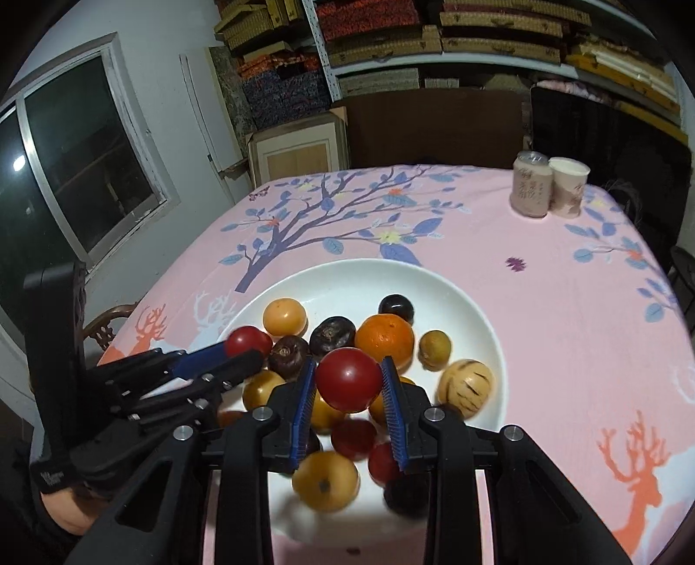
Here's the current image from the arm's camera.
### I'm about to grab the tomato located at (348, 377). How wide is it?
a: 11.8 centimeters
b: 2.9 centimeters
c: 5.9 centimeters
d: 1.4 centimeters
b

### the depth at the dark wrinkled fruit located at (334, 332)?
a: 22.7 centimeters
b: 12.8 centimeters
a

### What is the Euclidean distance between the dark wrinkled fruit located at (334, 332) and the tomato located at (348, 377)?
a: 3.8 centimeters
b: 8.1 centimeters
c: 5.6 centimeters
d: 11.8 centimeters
d

